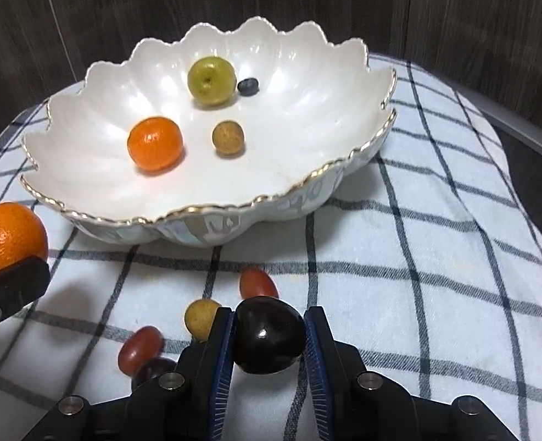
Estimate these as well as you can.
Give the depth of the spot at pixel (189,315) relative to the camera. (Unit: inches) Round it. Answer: 6 in
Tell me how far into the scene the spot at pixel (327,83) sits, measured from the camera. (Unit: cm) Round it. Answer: 29 cm
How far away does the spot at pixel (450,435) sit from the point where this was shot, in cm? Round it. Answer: 6 cm
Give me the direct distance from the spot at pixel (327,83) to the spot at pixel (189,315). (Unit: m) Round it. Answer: 0.23 m
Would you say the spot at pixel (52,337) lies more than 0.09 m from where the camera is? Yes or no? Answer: yes
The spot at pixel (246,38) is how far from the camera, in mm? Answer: 321 mm
